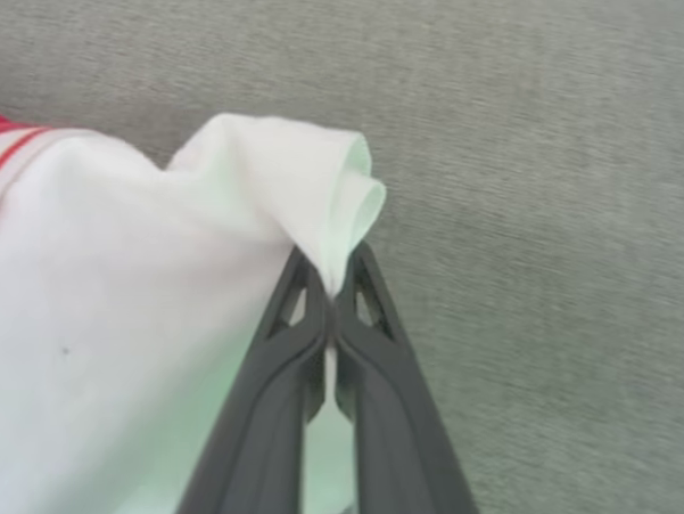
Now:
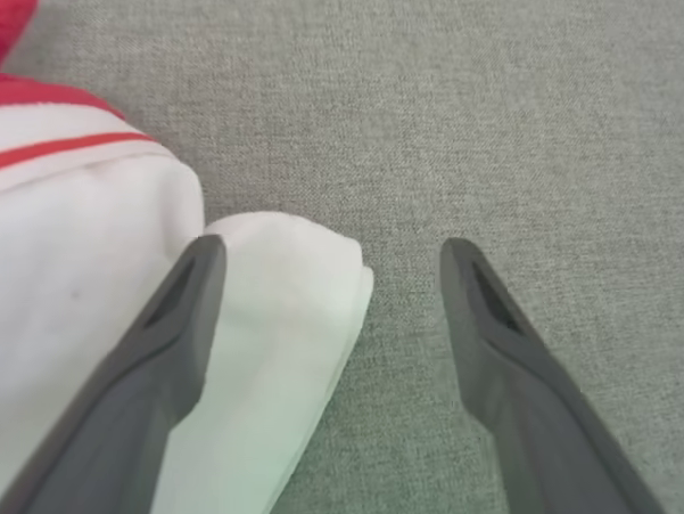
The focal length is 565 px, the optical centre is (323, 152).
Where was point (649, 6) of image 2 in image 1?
out of view
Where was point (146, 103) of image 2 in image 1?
[679, 341]
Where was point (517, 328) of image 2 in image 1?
on the gripper
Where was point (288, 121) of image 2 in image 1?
out of view
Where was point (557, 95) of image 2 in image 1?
out of view
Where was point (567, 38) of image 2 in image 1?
out of view
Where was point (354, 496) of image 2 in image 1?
out of view
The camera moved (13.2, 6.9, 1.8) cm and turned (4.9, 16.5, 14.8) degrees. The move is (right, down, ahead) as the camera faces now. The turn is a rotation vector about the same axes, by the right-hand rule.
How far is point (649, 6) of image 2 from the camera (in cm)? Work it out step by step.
Same point in image 1: out of view, so can't triangulate
Estimated depth ≈ 27.1 cm
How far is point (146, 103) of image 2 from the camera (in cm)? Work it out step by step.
Same point in image 1: (679, 341)
Lens distortion: small
With the camera's turn undone = (679, 341) rotated by (-4.9, -16.5, -14.8) degrees = (525, 299)
Disparity in x = 525 − 146 = 379 px
Pixels from centre = 525 − 323 = 202 px
Depth = (focal length × move right − pixels from centre × move ahead) / disparity = (565 × 13.2 − 202 × 1.8) / 379 = (7458 − 363.6) / 379 = 7094.4 / 379 = 18.7 cm
